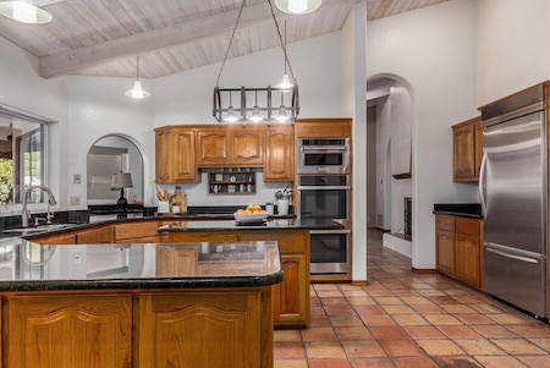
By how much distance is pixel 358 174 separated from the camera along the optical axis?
5.15 metres

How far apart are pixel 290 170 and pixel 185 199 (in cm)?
162

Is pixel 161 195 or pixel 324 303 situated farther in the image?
pixel 161 195

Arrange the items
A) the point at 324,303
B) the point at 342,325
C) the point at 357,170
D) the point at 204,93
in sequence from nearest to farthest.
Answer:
the point at 342,325
the point at 324,303
the point at 357,170
the point at 204,93

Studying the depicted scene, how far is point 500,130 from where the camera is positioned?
4130mm

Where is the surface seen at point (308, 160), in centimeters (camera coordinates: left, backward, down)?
(-44, -532, -30)

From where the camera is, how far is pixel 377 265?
6.30m

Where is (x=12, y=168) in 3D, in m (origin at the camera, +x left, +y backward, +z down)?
(2.92, -4.47, -0.17)

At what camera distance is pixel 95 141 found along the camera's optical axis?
18.6 ft

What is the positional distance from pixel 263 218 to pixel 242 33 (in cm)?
272

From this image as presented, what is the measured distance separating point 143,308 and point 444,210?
15.8ft

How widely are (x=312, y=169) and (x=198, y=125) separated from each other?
1.78 m

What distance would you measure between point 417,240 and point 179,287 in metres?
4.94

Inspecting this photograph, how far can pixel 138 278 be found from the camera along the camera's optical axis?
4.79 feet

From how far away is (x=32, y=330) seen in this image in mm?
1458

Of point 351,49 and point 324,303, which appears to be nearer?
point 324,303

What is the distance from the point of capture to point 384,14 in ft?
18.9

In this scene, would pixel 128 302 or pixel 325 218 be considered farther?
pixel 325 218

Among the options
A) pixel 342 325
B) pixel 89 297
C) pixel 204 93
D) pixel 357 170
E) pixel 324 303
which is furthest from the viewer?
pixel 204 93

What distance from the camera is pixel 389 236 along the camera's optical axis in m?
8.13

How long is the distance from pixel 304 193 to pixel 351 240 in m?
0.85

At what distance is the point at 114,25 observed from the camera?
13.7 feet

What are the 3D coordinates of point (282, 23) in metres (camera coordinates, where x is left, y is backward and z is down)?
(-0.10, -5.13, -2.00)
